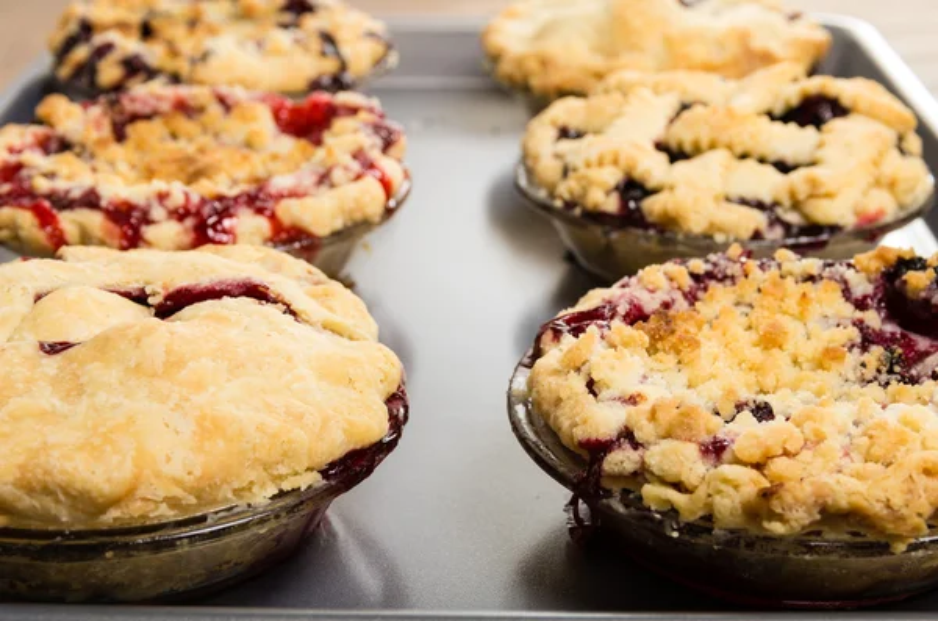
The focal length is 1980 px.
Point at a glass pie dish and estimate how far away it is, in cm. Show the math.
Pixel: (671, 244)
Endpoints: (527, 201), (927, 213)
Size in the image = sqrt((927 - 527)^2 + (213 - 201)^2) = 400 px
Physical size: about 15.0 cm
Distance from the camera = focal length * physical size / size in the image = 1980 * 15.0 / 400 = 74.2 cm
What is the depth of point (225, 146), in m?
0.80
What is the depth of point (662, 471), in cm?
57.6
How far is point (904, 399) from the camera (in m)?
0.60
